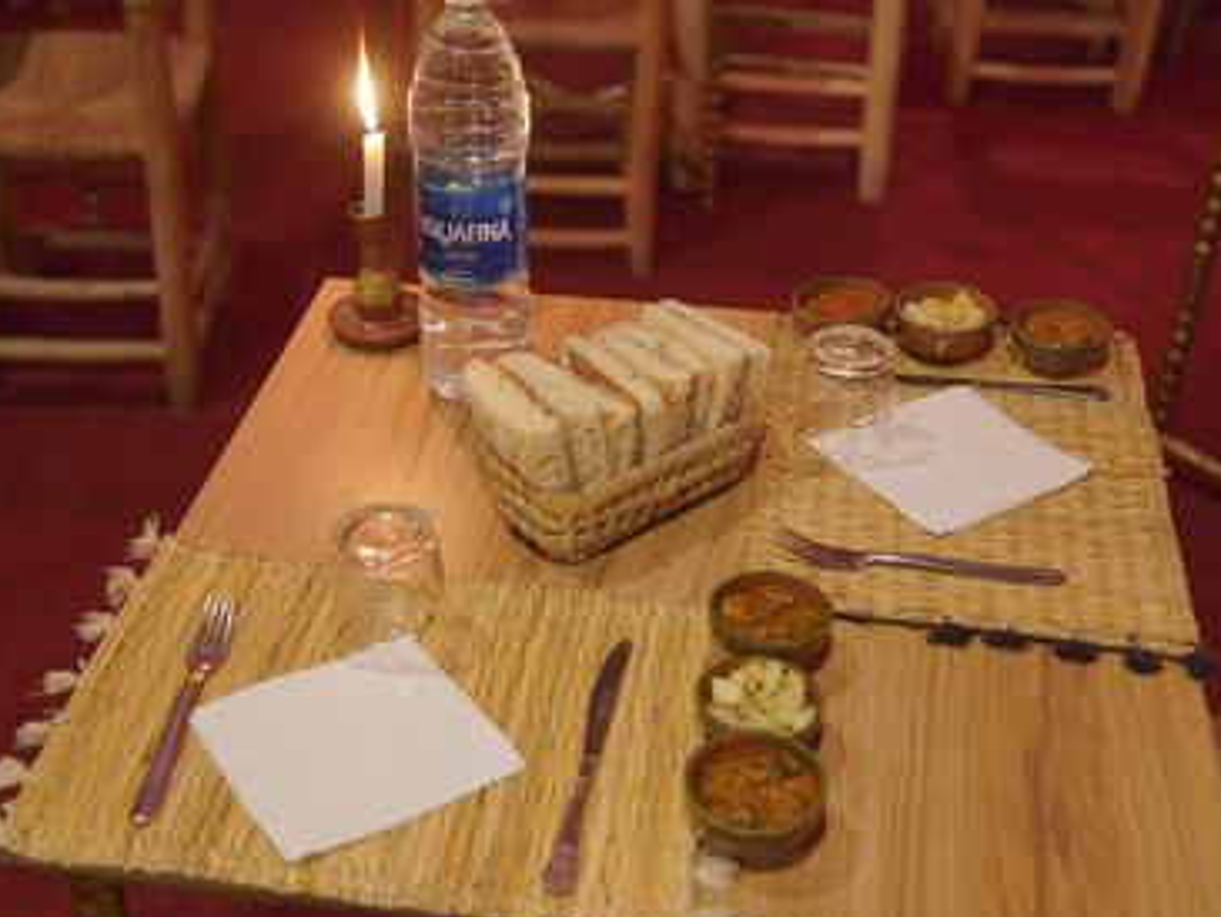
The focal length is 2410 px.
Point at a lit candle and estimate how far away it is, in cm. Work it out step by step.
Pixel: (369, 138)
Endpoints: (362, 41), (376, 212)
Size in pixels = sqrt((376 - 362)**2 + (212 - 41)**2) = 172 px
Physical size ~ 13.7 cm
Distance from the camera = focal length * physical size / size in pixels = 2410 * 13.7 / 172 = 192.0 cm
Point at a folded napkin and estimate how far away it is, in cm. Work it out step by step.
Pixel: (352, 747)
Endpoints: (215, 761), (500, 734)
Size in pixels = sqrt((500 - 215)**2 + (761 - 734)**2) = 286 px
Physical size ~ 18.9 cm
Distance from the camera = focal length * physical size / size in pixels = 2410 * 18.9 / 286 = 159.3 cm
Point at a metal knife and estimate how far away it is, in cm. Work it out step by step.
Pixel: (587, 771)
Endpoints: (556, 895), (623, 640)
Size in pixels = sqrt((623 - 556)**2 + (895 - 640)**2) = 264 px
Physical size ~ 16.5 cm
Distance from the camera = focal length * physical size / size in pixels = 2410 * 16.5 / 264 = 150.6 cm
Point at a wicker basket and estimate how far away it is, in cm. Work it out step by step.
Pixel: (623, 493)
Endpoints: (510, 523), (757, 453)
Size in pixels = sqrt((757 - 510)**2 + (523 - 453)**2) = 257 px
Physical size ~ 18.7 cm
Distance from the camera = focal length * physical size / size in pixels = 2410 * 18.7 / 257 = 175.4 cm
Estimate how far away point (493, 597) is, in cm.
172.3
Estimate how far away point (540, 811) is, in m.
1.556
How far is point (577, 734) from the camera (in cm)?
161.3
